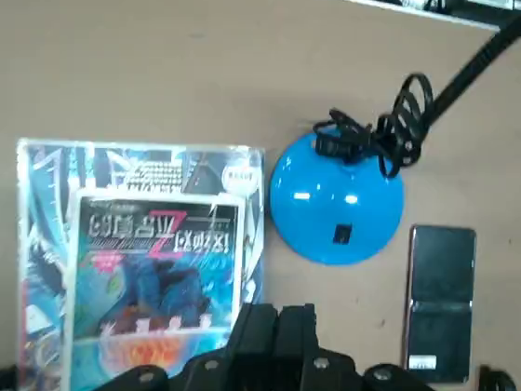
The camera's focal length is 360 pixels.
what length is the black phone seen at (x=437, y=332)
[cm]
16.7
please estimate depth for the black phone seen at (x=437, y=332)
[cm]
38.1
